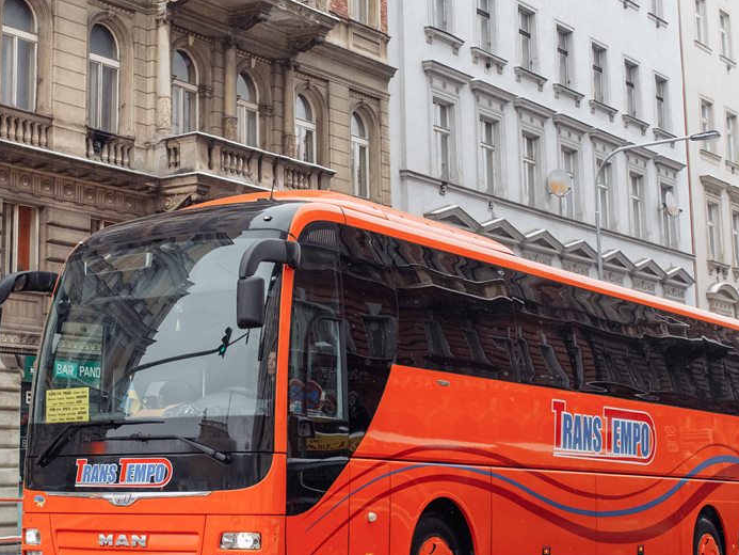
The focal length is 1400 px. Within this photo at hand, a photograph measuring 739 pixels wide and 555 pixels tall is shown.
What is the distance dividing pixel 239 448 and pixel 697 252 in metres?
40.1

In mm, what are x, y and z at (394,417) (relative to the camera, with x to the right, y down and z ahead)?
(203, 1168, 11693)

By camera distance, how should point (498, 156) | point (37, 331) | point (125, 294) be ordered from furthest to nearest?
point (498, 156) > point (37, 331) > point (125, 294)

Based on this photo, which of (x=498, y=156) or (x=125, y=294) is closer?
(x=125, y=294)

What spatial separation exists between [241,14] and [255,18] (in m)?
0.31

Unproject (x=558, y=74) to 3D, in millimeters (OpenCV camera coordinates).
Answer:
(5557, -6003, 42112)

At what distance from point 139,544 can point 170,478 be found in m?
0.58

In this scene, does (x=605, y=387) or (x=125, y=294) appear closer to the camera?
(x=125, y=294)

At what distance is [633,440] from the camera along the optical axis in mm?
15506

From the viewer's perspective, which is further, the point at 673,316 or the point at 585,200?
the point at 585,200

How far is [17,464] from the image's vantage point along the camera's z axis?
78.0 ft

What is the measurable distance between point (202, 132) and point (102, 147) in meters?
1.94

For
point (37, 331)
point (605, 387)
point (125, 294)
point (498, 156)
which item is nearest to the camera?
point (125, 294)

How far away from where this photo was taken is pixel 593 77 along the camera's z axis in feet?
145

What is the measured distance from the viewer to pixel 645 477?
15635mm

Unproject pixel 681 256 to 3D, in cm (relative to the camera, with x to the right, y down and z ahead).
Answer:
(1029, -68, 4723)

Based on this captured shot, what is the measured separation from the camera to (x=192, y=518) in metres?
10.4

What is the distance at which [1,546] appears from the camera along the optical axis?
23073 mm

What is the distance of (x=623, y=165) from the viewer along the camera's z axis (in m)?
45.3

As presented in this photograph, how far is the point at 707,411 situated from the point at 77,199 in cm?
1261

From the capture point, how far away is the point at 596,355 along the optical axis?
15.1 m

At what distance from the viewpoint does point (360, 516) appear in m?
11.1

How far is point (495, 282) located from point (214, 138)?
13.8 m
